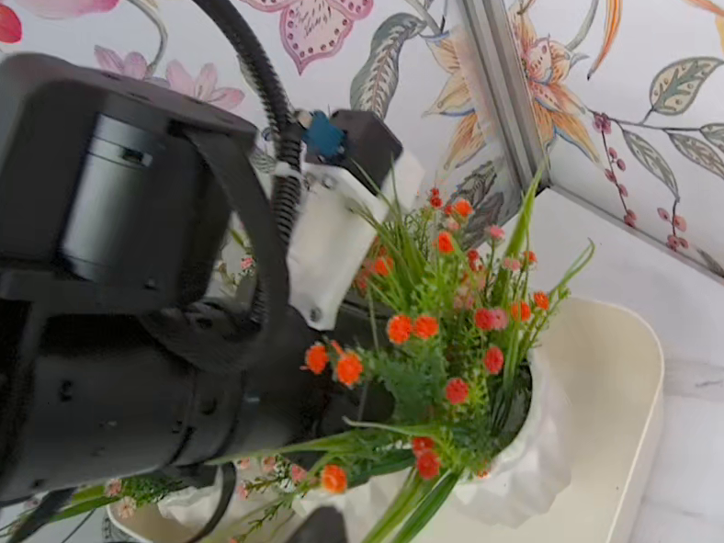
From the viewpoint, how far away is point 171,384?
22.4cm

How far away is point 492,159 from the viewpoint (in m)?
0.64

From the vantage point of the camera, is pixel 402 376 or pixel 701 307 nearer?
pixel 402 376

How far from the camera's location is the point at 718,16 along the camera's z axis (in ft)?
1.10

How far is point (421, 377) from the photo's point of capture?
262 mm

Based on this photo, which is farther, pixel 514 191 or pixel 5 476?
pixel 514 191

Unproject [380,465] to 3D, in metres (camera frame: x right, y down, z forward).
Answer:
(0.011, 0.073, 0.270)

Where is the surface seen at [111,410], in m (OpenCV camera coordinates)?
(-0.067, 0.036, 0.213)

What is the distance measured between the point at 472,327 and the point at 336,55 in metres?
0.31

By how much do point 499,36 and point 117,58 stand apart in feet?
0.98

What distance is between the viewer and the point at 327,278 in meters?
0.27

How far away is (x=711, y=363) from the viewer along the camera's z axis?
0.43 meters

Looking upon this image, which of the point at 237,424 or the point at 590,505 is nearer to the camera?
the point at 237,424

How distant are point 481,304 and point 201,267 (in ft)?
0.44

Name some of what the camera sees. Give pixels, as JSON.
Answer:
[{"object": "cream plastic storage box", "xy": [636, 433]}]

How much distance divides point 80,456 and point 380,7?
40.7 centimetres

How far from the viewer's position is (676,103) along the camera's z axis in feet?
1.36

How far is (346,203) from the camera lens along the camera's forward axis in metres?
0.27
